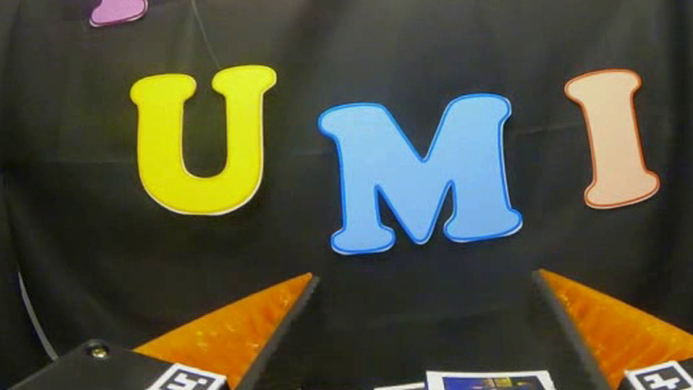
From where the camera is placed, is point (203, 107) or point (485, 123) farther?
point (203, 107)

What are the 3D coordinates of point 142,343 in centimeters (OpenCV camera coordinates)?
(-49.7, 42.8, 89.1)

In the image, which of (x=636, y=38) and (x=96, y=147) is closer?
(x=636, y=38)

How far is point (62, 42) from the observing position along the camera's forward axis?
93.1 cm

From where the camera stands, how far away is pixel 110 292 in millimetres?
895

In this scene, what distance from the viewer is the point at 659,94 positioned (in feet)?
2.18

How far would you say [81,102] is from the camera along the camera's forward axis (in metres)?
0.90

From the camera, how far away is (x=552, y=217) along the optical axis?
2.332 feet

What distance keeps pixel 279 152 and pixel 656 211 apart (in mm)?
737

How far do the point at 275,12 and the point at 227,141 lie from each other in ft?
1.07

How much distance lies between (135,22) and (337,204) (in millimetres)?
709

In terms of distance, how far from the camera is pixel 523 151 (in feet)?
2.36

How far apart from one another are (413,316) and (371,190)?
0.909 ft

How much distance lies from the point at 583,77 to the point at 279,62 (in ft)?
1.97

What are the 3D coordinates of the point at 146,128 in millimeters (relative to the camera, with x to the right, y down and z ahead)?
(-441, -140, 857)

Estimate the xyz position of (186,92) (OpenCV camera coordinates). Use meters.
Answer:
(-0.345, -0.229, 0.842)

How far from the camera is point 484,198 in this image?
731 mm

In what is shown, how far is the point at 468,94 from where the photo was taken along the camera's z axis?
737mm

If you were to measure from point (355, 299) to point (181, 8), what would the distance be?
0.81 meters

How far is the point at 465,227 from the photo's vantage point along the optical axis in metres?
0.74

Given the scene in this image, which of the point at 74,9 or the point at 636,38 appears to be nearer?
the point at 636,38
